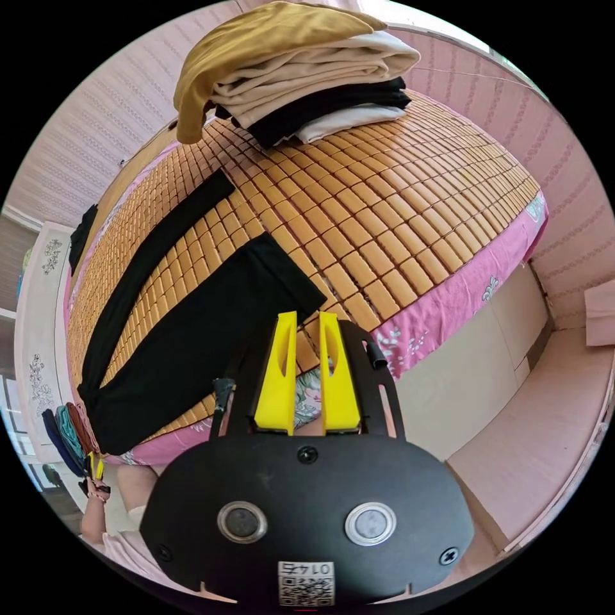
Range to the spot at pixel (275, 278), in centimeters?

Approximately 17.3 cm

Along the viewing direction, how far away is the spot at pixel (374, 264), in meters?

Approximately 0.159 m

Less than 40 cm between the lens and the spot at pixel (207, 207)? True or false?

True

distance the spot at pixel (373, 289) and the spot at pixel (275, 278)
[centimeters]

Approximately 9.5 cm

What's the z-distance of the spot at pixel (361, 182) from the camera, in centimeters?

Approximately 17.3 cm

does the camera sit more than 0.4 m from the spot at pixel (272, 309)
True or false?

False

